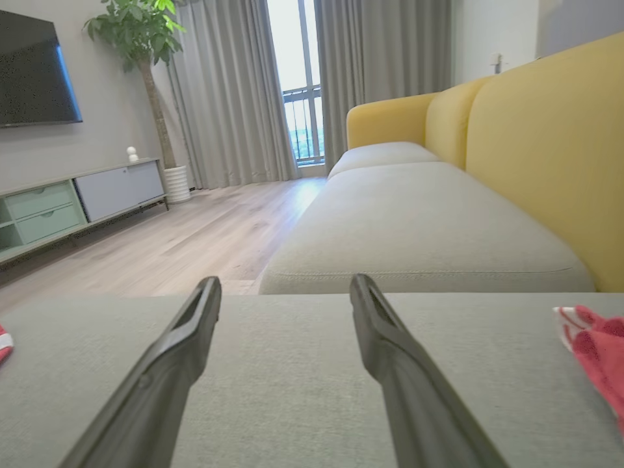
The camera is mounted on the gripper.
- Give me the depth of the low TV cabinet @ 15,214.
[1] 269 cm [2] 725 cm [3] 442 cm [4] 164 cm
- [4] 164 cm
- Give me the depth of pixel 170,253.
[1] 101 cm [2] 57 cm [3] 320 cm [4] 180 cm
- [4] 180 cm
- Give me the depth of pixel 614,305.
[1] 35 cm [2] 21 cm [3] 13 cm [4] 8 cm
- [1] 35 cm
